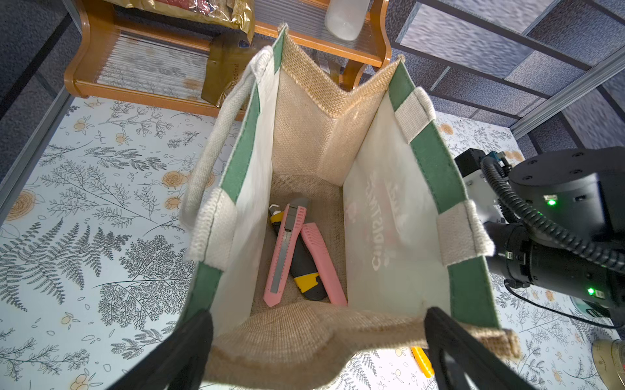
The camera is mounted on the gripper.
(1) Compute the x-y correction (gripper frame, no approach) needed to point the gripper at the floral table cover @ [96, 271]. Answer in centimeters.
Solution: 27.5 centimetres to the left, then 11.7 centimetres down
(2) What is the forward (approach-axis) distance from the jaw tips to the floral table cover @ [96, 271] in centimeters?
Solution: About 14.1 centimetres
